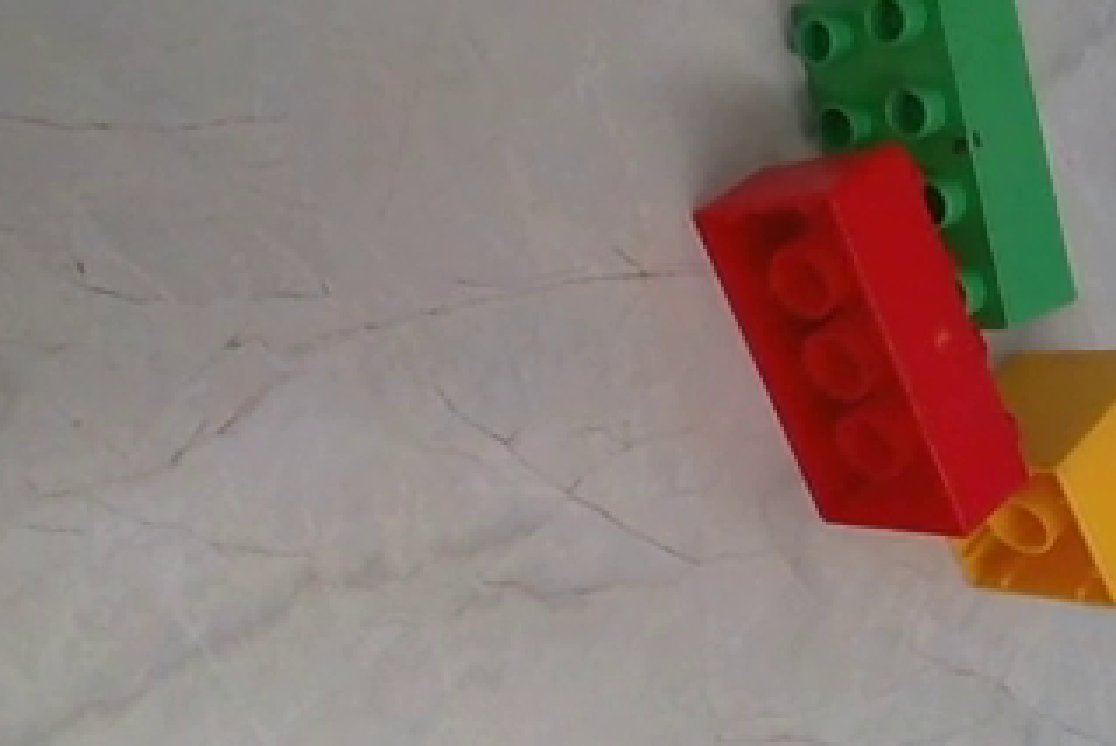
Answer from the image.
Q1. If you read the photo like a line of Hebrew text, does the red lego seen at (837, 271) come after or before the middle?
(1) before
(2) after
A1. 1

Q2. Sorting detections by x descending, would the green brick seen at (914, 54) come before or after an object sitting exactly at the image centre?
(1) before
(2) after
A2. 1

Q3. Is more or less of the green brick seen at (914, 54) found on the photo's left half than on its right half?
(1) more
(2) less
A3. 2

